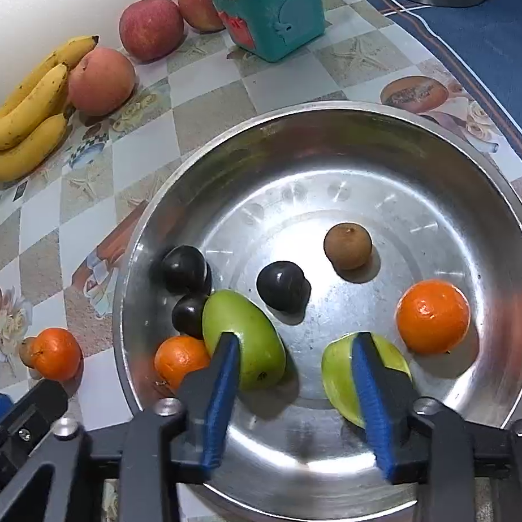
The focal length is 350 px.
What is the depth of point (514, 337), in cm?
14.3
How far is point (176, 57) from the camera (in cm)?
31.2
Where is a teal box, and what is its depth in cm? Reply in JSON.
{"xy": [277, 16], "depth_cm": 22.6}
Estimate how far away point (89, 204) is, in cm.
25.9
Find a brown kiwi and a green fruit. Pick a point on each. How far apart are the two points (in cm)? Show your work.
Brown kiwi: at (346, 243), depth ≈ 17.7 cm
Green fruit: at (227, 309), depth ≈ 16.9 cm
Offset in the image plane ≈ 6.9 cm
Depth offset = 17.7 - 16.9 = 0.8 cm
Distance = √(offset in the image plane² + depth offset²) = √(6.9² + 0.8²) = 6.9 cm
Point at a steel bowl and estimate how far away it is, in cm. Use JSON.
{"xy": [258, 197], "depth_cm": 22.1}
